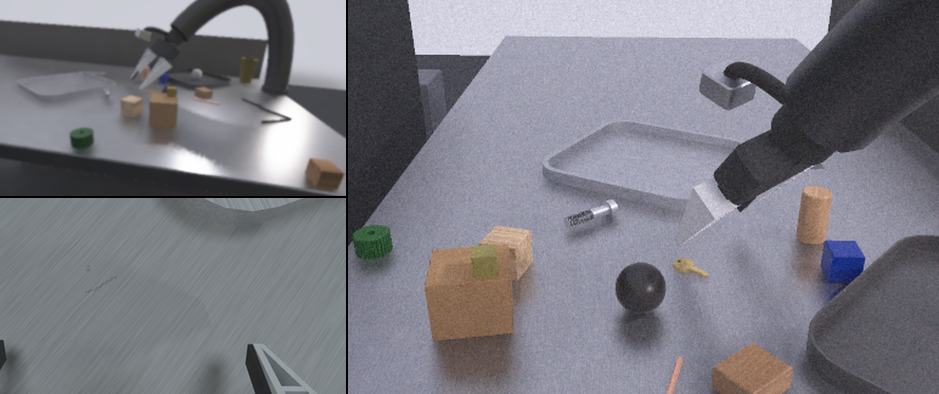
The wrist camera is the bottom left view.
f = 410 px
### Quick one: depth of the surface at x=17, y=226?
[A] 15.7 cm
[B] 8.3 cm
[A] 15.7 cm

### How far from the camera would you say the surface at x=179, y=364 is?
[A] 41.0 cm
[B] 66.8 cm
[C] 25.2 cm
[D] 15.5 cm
[D] 15.5 cm

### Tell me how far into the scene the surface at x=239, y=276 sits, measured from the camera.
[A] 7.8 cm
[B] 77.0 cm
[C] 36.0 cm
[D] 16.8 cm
[D] 16.8 cm

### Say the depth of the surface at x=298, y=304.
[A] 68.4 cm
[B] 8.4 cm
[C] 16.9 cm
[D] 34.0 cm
[C] 16.9 cm

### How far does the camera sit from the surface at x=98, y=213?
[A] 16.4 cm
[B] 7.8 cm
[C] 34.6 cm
[A] 16.4 cm

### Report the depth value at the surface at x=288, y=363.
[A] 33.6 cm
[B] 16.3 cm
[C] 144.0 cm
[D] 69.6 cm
[B] 16.3 cm

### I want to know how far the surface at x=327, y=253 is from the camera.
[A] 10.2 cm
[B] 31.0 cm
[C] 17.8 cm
[C] 17.8 cm

